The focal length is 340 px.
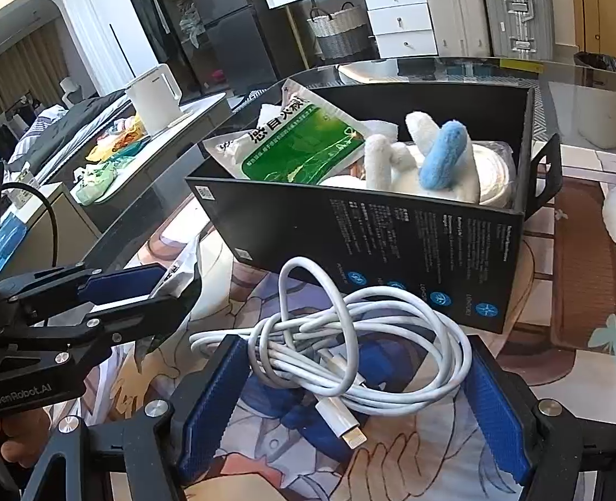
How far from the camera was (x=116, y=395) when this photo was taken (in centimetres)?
18.8

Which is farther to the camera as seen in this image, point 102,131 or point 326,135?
point 102,131

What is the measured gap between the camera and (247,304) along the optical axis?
205 millimetres

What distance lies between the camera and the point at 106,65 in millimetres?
2695

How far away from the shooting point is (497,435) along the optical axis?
6.8cm

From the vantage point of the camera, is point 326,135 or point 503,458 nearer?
point 503,458

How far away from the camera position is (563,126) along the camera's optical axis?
0.238m

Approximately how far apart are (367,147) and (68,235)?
0.784m

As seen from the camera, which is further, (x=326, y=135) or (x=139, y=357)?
(x=326, y=135)

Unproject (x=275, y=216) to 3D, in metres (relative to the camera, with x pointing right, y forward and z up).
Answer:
(-0.016, 0.162, 0.016)

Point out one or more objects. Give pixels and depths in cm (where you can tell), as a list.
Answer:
- green-and-white sachet (304, 139): 18.3 cm
- white kettle (154, 96): 98.3 cm
- coiled white cable (348, 347)
- black box (364, 232): 13.4 cm

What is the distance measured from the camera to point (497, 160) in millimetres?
153

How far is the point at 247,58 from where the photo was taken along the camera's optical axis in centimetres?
209.5

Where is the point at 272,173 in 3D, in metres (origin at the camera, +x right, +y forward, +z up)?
(-0.020, 0.179, 0.041)

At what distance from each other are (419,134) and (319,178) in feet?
0.235

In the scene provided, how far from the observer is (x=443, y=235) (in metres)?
0.111

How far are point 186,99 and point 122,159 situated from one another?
2242 mm

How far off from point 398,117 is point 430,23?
1734 mm
